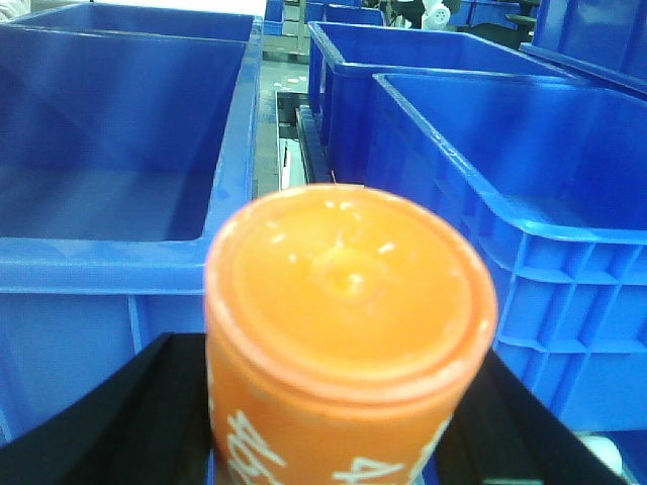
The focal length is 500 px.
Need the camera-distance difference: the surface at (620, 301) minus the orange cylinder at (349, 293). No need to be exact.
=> approx. 211 mm
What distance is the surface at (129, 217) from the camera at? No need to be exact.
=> approx. 555 mm
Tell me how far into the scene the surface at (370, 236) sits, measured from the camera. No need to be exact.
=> approx. 87 mm
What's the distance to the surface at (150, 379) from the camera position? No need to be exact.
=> approx. 88 mm
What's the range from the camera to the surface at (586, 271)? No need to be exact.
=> approx. 278 mm
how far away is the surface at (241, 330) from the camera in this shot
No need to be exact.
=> approx. 73 mm
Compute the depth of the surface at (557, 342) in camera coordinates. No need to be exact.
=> approx. 303 mm
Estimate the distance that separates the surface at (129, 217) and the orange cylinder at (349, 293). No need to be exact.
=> approx. 518 mm
